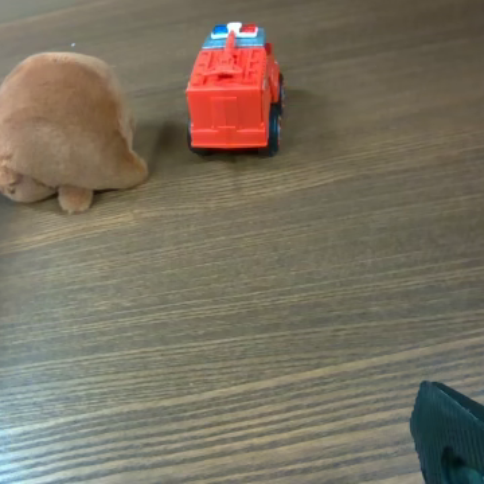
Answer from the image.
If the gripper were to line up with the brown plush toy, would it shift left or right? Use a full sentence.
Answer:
Aligning the TCP with the brown plush toy requires a shift to the left.
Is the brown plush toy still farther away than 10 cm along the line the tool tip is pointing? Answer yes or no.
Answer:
yes
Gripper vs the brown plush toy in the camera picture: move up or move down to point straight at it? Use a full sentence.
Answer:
Going by the hand-eye camera, the hand must shift toward the brown plush toy up.
